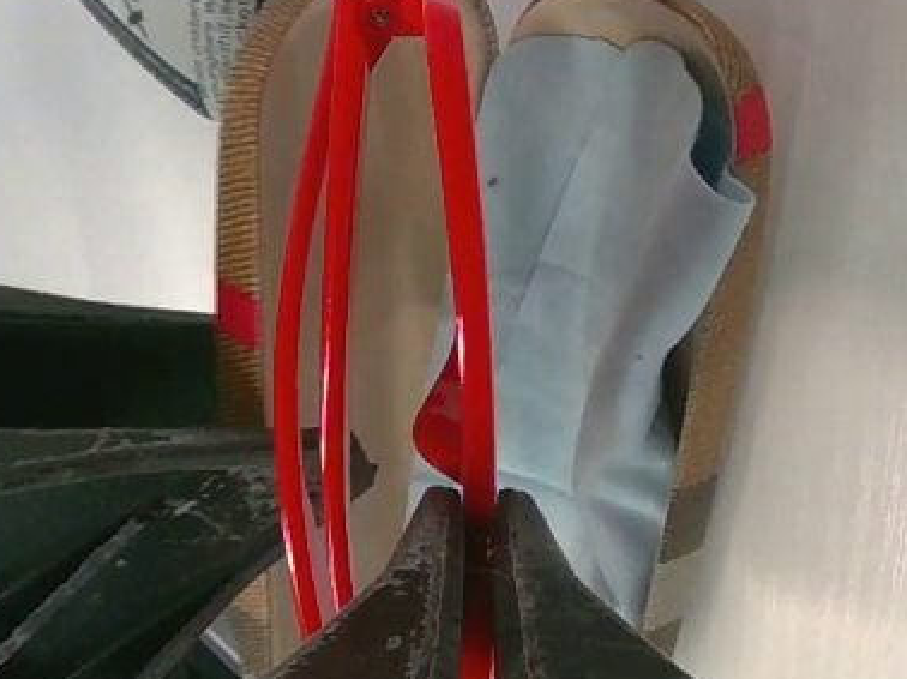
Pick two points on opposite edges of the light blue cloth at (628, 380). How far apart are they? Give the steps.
Actual size ~ 10.3 cm
Edges: (608, 44), (643, 605)
Size in the image = sqrt((643 - 608)**2 + (605 - 44)**2) = 562 px
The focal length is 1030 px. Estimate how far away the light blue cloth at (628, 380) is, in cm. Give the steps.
Distance = focal length * actual size / size in the image = 1030 * 10.3 / 562 = 18.9 cm
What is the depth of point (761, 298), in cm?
18.1
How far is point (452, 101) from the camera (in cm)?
11.2
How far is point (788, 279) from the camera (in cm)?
17.6
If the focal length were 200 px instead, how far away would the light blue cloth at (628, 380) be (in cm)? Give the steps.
Distance = focal length * actual size / size in the image = 200 * 10.3 / 562 = 3.7 cm
